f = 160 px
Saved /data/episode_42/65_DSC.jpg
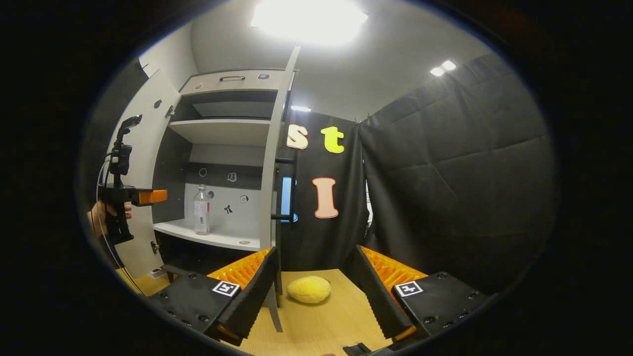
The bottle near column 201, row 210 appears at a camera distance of 45 cm.
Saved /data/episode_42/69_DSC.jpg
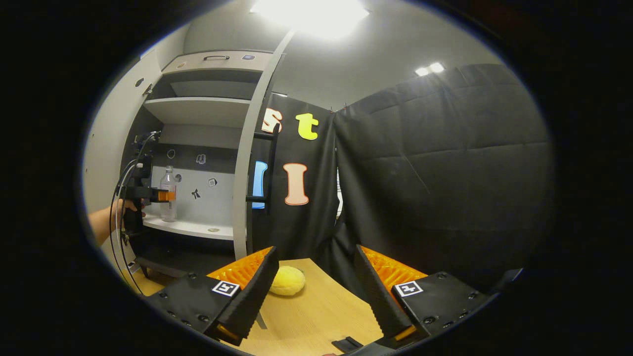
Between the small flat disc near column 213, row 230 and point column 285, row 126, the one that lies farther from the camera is point column 285, row 126.
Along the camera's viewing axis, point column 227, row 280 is 8 cm out.
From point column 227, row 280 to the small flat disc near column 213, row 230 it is 44 cm.
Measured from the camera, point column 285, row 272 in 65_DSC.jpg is 90 cm away.
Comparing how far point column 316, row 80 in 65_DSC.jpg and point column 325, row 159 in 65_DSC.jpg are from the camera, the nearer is point column 325, row 159 in 65_DSC.jpg.
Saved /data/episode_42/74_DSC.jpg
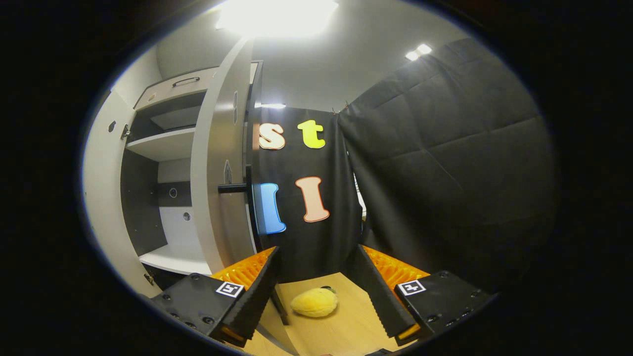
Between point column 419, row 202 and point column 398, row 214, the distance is 15 cm.
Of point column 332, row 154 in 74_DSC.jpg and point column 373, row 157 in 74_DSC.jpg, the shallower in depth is point column 373, row 157 in 74_DSC.jpg.
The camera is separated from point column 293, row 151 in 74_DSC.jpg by 101 cm.
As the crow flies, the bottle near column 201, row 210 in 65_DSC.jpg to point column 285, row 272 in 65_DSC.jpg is 77 cm.
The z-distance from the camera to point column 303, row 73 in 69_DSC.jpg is 125 cm.
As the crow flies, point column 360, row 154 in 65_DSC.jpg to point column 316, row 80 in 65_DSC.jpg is 108 cm.
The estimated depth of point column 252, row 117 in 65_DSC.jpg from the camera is 72 cm.
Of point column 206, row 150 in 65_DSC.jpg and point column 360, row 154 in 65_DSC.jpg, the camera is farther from point column 360, row 154 in 65_DSC.jpg.
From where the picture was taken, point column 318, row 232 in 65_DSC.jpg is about 102 cm away.
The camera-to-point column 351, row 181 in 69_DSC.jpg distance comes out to 105 cm.
